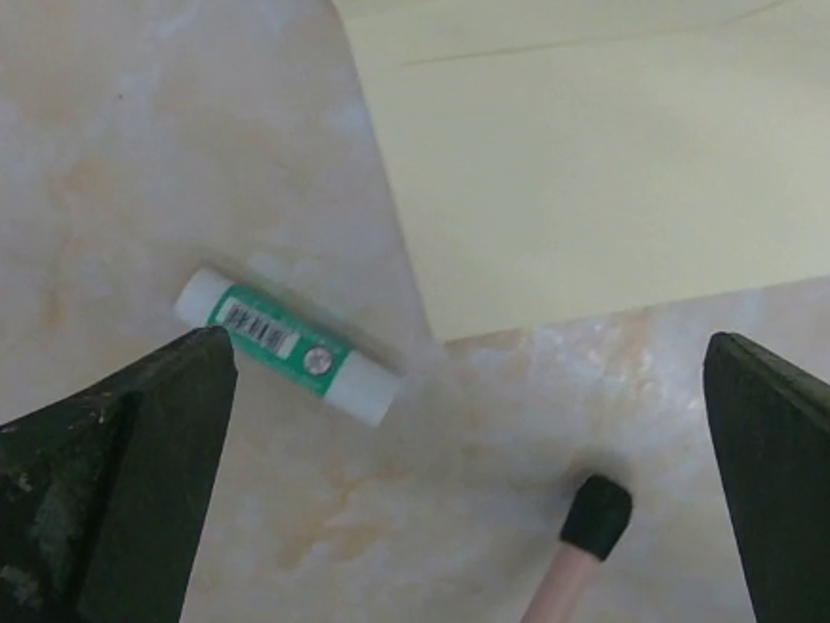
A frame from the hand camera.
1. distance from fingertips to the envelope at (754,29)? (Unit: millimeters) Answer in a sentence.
The distance from the fingertips to the envelope at (754,29) is 147 mm.
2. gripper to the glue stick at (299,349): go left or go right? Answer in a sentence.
To reach the glue stick at (299,349), the hand has to go left.
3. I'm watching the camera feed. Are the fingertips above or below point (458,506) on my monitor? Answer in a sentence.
The fingertips appear above point (458,506) in the image.
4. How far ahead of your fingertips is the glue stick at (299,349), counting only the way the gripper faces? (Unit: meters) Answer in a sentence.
The remaining forward travel before the fingers are even with the glue stick at (299,349) is 0.072 m.
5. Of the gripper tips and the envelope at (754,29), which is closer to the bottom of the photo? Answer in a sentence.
The gripper tips are nearer the bottom of the photo than the envelope at (754,29).
